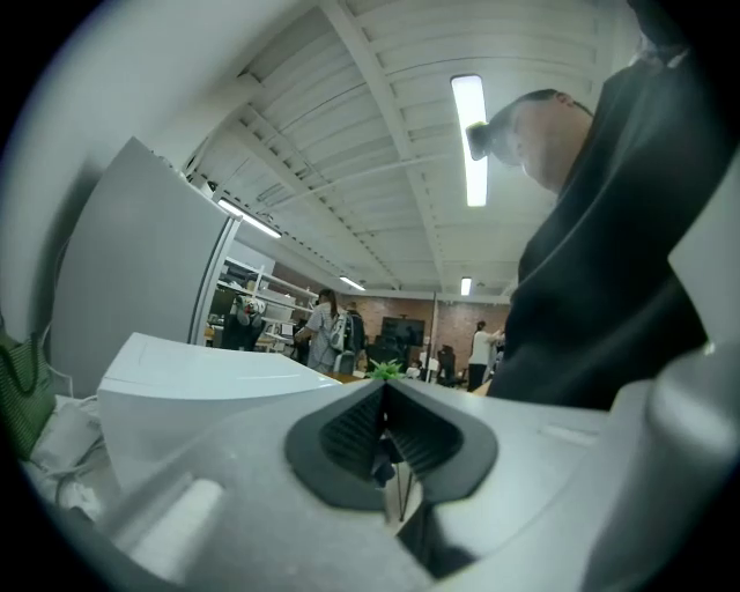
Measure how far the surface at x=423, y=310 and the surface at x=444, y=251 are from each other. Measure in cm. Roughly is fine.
154 cm
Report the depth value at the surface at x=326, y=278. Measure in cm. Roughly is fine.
448 cm
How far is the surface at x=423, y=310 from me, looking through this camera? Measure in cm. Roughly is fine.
408 cm
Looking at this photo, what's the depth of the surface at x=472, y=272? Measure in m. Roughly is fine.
3.64 m
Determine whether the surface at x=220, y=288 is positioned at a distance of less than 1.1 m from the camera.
nope
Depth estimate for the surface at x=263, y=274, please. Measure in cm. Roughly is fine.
290 cm
